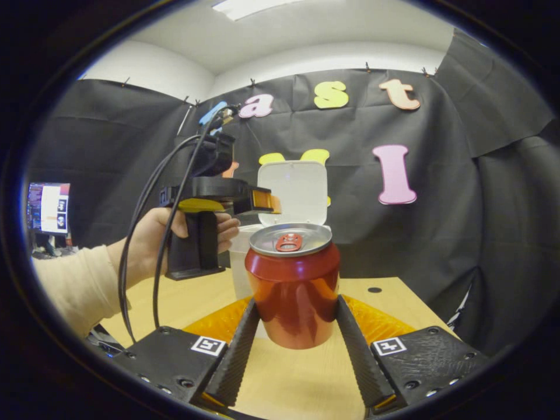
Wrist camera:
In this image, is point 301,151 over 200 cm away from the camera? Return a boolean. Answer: false
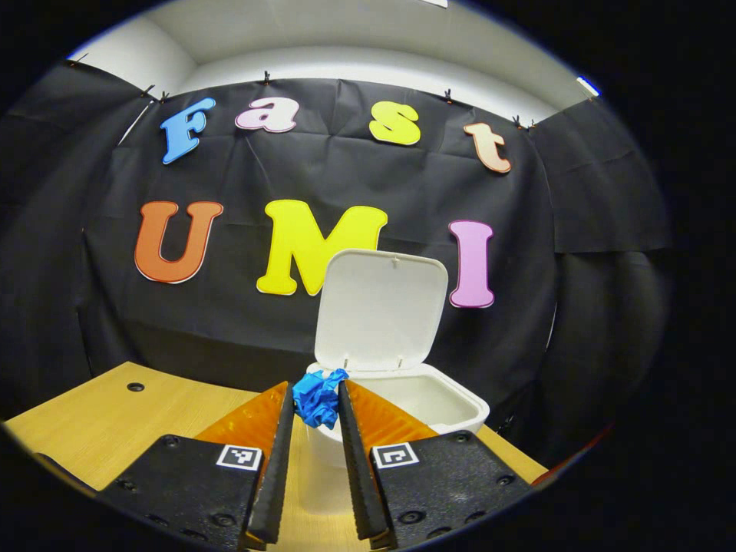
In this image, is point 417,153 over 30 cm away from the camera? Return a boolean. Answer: true
